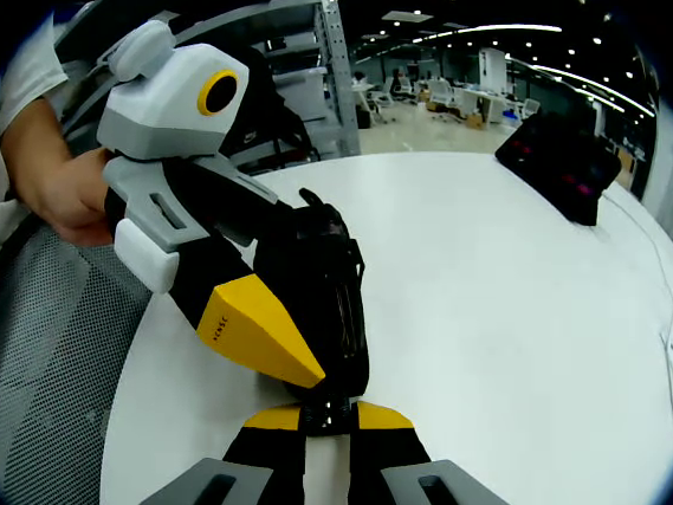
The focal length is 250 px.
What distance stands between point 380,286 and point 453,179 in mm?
230

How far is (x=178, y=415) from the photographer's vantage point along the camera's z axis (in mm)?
119

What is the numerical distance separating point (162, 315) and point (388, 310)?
20.6 centimetres

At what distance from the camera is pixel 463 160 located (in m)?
0.379

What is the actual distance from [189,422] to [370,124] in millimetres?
3951

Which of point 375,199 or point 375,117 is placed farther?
point 375,117

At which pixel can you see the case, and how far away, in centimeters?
(327, 279), 10.6 centimeters

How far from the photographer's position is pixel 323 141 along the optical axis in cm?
89.3

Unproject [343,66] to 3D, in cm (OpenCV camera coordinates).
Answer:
(2.8, -59.7, 64.0)

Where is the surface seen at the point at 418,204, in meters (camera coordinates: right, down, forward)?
(0.093, -0.057, 0.274)

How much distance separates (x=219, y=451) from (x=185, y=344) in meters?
0.094

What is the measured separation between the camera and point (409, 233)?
0.768ft

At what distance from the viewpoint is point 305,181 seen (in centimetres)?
36.4

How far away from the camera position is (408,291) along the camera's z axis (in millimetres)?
182

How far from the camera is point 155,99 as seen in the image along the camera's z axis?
0.073 metres

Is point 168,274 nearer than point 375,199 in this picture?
Yes

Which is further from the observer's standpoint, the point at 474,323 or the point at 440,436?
the point at 474,323

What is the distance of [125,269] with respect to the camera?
0.696 feet
